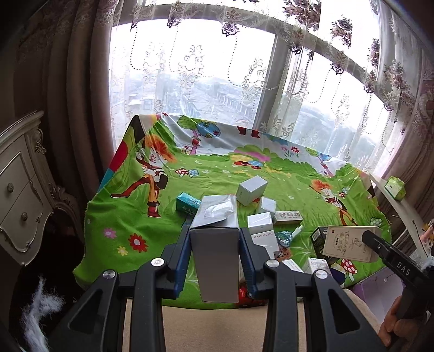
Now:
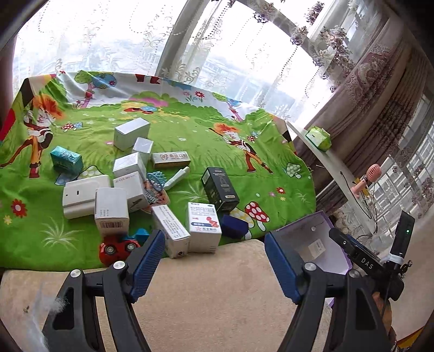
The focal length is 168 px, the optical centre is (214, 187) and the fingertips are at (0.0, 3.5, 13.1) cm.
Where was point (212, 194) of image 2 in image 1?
[321, 250]
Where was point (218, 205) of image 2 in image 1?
[326, 260]
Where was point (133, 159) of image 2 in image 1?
[267, 219]
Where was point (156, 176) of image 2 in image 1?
[287, 235]
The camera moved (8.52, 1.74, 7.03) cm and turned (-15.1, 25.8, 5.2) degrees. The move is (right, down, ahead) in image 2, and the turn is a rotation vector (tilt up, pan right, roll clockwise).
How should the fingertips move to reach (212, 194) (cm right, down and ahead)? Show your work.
In image 1: (321, 250)
Lens distortion: too large to triangulate
Depth by eye ≈ 30.4 cm
Right of the camera ≈ -0.2 cm
Down from the camera ≈ 1.3 cm
Offset = (right, down, depth) - fingertips = (-0.2, 1.3, 30.4) - (0.0, 3.5, 13.1) = (-0.2, -2.2, 17.3) cm
Between the fingers? no
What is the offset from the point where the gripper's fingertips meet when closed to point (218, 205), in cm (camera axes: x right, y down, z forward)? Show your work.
In image 1: (326, 260)
Lens distortion: too large to triangulate
Depth by eye ≈ 28.8 cm
Right of the camera ≈ 0.8 cm
Down from the camera ≈ 3.2 cm
Offset = (right, down, depth) - fingertips = (0.8, 3.2, 28.8) - (0.0, 3.5, 13.1) = (0.8, -0.3, 15.7) cm
Between the fingers? no
